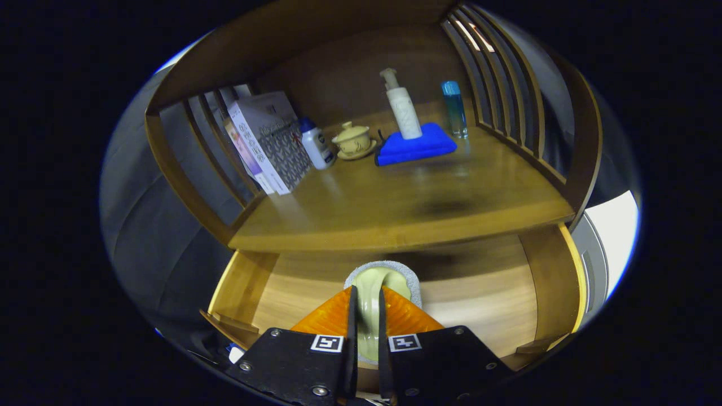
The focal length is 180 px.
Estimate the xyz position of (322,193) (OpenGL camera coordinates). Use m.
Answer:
(-0.075, 0.034, -0.308)

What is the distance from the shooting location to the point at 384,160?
1.027ft

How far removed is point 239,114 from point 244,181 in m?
0.17

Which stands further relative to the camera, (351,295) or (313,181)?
(313,181)

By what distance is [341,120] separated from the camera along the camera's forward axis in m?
0.42

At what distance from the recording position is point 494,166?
21.7 cm

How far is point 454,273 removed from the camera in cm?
23.5

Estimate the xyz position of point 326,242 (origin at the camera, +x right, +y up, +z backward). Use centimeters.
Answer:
(-4.6, -4.3, -20.9)

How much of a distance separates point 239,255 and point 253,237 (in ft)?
0.23

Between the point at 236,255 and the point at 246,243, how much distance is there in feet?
0.18

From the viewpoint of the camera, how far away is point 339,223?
8.99 inches

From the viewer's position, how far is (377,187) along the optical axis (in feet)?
0.88

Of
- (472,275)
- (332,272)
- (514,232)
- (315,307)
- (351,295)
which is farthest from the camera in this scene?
(332,272)

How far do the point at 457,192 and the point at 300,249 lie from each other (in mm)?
208

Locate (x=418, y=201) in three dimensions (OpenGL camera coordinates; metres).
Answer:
(0.062, 0.013, -0.214)

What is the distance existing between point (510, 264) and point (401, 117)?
1.201 ft

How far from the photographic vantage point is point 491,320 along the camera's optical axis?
156 mm

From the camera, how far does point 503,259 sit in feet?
0.71

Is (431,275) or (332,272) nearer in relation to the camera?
(431,275)

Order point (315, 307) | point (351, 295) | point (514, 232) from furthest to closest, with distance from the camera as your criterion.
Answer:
1. point (315, 307)
2. point (514, 232)
3. point (351, 295)

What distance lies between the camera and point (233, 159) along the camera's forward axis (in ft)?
1.02

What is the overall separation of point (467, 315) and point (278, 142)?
47.3 centimetres

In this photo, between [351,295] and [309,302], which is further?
[309,302]
